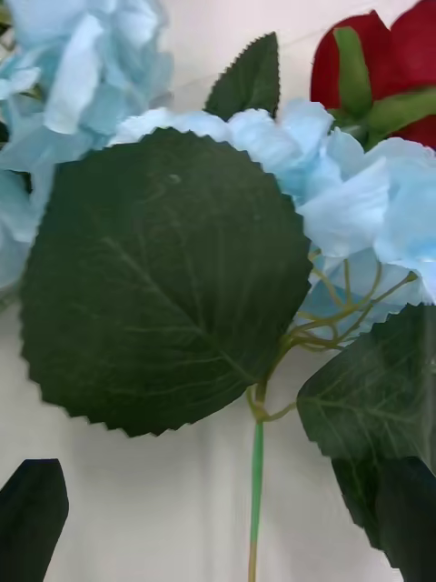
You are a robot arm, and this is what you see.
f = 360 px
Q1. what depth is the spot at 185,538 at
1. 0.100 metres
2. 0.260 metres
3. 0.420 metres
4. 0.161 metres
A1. 4

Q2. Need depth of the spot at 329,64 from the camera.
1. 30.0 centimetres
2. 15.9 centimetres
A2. 2

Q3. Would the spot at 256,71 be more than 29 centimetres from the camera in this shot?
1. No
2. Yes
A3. 1

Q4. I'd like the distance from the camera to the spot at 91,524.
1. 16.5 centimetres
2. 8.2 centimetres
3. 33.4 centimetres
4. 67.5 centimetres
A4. 1

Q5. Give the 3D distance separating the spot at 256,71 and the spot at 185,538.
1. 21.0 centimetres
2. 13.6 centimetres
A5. 1

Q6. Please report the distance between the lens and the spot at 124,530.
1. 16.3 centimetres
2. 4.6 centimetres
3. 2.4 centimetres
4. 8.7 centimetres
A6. 1

